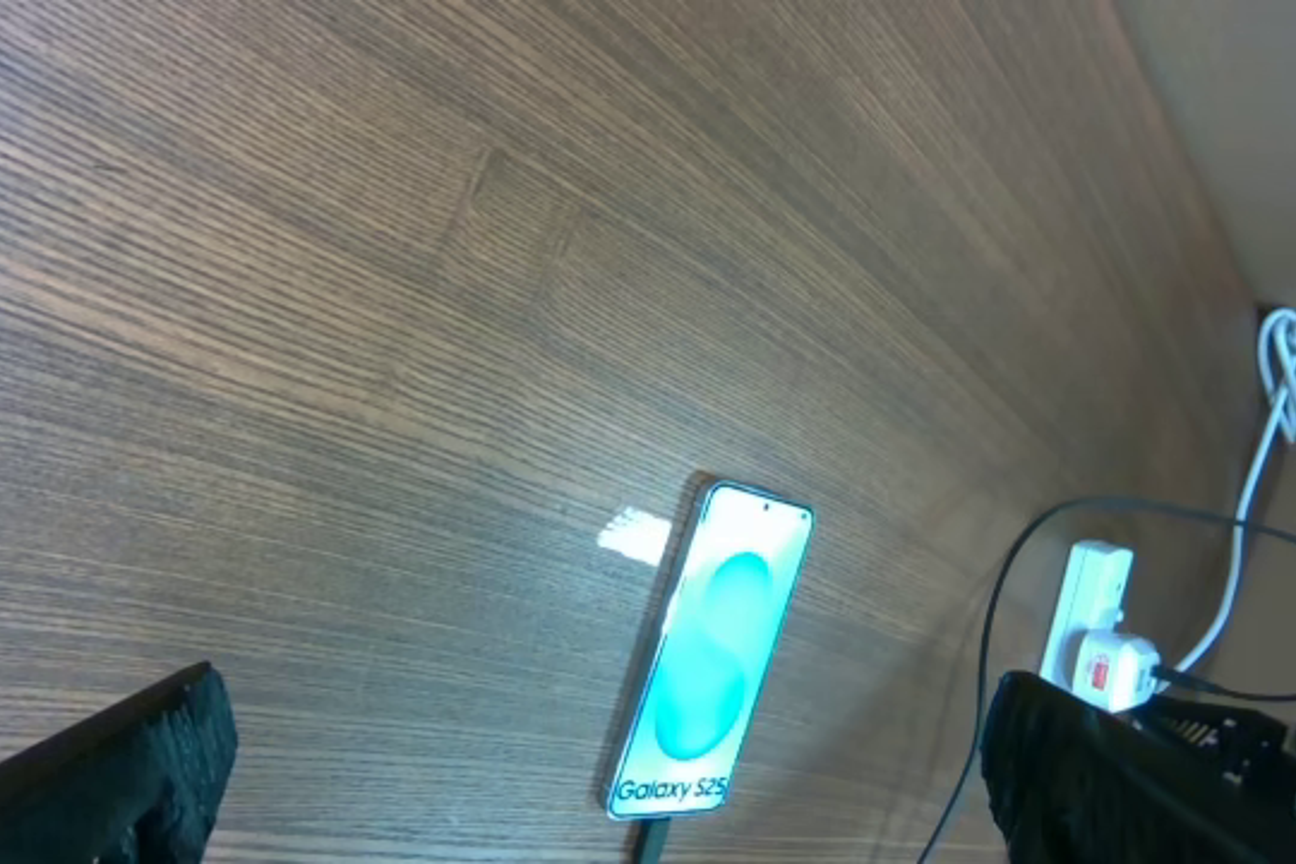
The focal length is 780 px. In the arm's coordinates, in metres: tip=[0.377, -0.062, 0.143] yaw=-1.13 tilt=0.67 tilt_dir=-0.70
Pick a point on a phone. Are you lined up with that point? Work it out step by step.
Phone: at (750, 531)
Going straight down, the gripper lands at: (289, 461)
Gap right in the image: about 0.180 m
Gap up in the image: about -0.053 m
Image right, in the arm's axes = (cos(yaw), sin(yaw)) = (cos(-1.13), sin(-1.13)) = (0.427, -0.904)
Image up, in the arm's axes = (-sin(yaw), cos(yaw)) = (0.904, 0.427)
Move = gap right * image right + gap up * image up = 0.180 * (0.427, -0.904) + (-0.053) * (0.904, 0.427) = (0.029, -0.185) m
Goal = tip + move = (0.377, -0.062) + (0.029, -0.185) = (0.406, -0.247) m
Length of the move = sqrt(0.029^2 + (-0.185)^2) = 0.187 m
Lined up (within 0.02 m)? 0.187 >= 0.02, so no
